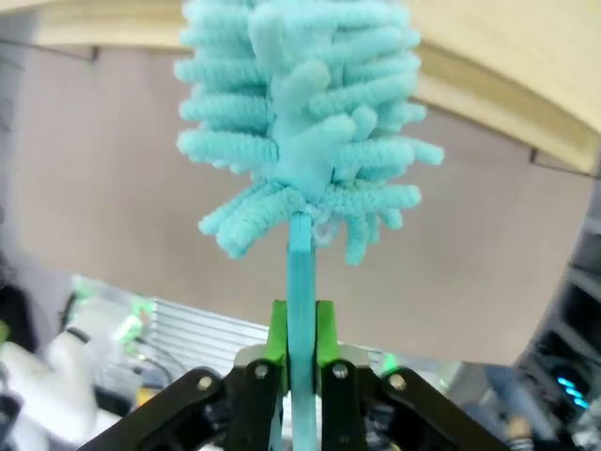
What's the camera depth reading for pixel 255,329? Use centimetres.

roughly 79.0cm

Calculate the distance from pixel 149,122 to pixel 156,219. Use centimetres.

roughly 16.9cm

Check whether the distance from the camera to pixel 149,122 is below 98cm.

yep

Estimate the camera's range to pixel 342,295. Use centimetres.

roughly 59.7cm

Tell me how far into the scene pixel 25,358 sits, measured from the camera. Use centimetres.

roughly 46.7cm

